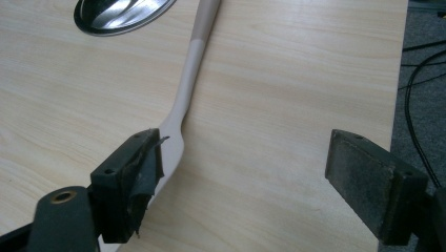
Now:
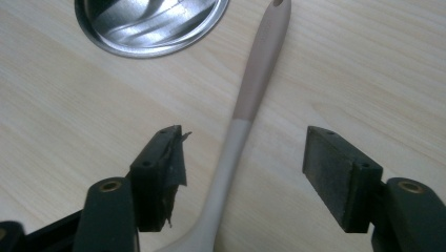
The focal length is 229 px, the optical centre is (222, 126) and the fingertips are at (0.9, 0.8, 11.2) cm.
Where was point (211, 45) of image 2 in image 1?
[173, 14]
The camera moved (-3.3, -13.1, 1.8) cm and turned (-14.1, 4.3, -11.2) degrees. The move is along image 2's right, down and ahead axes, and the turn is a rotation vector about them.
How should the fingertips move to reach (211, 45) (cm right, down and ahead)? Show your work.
Same point in image 1: (173, 14)
Lens distortion: small
With the camera's turn undone = (173, 14) rotated by (14.1, -4.3, 11.2) degrees = (178, -81)
Shift in y = -81 - 45 = -126 px
Pixels from centre = -81 - 126 = -207 px
Depth = (focal length * move down - pixels from centre * move ahead) / shift = (229 * (-13.1) - (-207) * 1.8) / (-126) = (-2999.9 - (-372.6)) / (-126) = -2627.3 / (-126) = 20.9 cm
Right of the camera = (x - centre x) * depth / focal length = (211 - 222) * 20.9 / 229 = -1.0 cm
Down from the camera = (y - centre y) * depth / focal length = (45 - 126) * 20.9 / 229 = -7.4 cm
From the fingertips = (right, down, depth) - fingertips = (-1.0, -7.4, 20.9) - (0.9, 0.8, 11.2) = (-1.9, -8.2, 9.7) cm
Between the fingers? no
